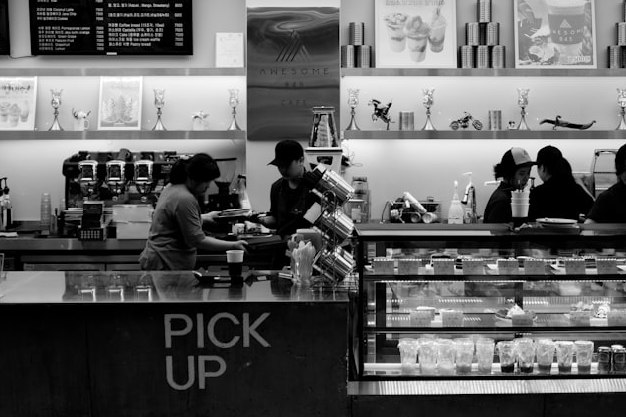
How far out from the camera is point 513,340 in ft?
11.0

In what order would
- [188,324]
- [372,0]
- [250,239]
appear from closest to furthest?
1. [188,324]
2. [250,239]
3. [372,0]

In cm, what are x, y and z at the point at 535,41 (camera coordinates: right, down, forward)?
(167, -127, 605)

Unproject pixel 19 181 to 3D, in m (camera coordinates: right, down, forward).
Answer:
(-2.27, -0.21, 6.02)

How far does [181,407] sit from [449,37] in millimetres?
3909

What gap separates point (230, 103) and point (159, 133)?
60 cm

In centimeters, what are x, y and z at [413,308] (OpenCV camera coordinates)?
(41, 41, 334)

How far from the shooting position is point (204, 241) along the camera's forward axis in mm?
4134

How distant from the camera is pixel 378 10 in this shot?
5950mm

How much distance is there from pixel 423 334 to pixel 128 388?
1202mm

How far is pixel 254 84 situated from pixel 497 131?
5.90 ft

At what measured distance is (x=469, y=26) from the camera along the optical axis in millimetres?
5950

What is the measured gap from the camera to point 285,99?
5681mm

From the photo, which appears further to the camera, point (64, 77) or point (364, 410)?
point (64, 77)

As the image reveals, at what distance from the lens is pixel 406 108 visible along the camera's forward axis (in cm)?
613

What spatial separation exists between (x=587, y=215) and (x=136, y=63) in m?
3.37

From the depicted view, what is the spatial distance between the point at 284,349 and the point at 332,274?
1.21ft

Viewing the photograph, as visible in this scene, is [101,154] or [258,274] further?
[101,154]

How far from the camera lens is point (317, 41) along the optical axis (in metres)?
5.66

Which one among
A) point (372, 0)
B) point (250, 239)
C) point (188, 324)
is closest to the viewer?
point (188, 324)

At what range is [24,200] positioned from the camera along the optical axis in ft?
19.8

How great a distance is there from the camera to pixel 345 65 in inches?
231
